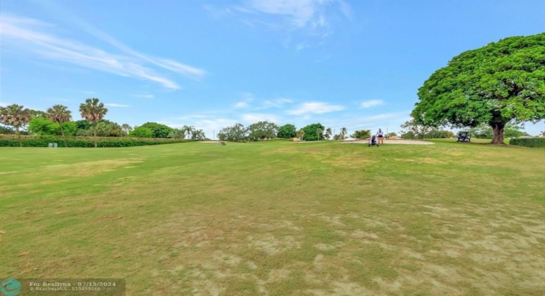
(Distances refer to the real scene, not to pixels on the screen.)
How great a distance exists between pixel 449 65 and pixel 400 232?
3452 centimetres

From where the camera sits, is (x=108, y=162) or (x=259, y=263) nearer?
(x=259, y=263)

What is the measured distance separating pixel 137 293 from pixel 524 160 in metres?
20.2

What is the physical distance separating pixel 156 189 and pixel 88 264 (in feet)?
16.5

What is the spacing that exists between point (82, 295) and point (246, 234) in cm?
239

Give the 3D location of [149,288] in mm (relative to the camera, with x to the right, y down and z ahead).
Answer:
(-1457, 1661, 2803)

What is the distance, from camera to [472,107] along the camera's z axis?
23.9 metres

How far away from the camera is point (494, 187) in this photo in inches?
336

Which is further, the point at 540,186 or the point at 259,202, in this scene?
the point at 540,186

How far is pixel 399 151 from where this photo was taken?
1859 cm

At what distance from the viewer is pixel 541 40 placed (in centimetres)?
2405

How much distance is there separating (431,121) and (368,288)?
105ft

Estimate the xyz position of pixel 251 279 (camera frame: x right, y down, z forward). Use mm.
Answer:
(-261, 1654, 2977)

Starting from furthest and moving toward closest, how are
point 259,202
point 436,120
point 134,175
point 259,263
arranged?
point 436,120 > point 134,175 > point 259,202 > point 259,263

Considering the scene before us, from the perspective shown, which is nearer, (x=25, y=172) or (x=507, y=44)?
(x=25, y=172)

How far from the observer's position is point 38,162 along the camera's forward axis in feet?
51.3

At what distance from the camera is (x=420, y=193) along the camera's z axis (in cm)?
770

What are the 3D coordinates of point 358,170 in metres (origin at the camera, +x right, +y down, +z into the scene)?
(4.37, 1.13, 12.09)

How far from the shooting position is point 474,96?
2438 centimetres

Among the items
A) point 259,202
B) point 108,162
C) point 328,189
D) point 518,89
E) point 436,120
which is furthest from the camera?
point 436,120

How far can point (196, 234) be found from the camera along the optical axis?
4.40 m

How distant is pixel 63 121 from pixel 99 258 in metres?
78.7

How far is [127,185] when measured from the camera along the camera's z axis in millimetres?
8680
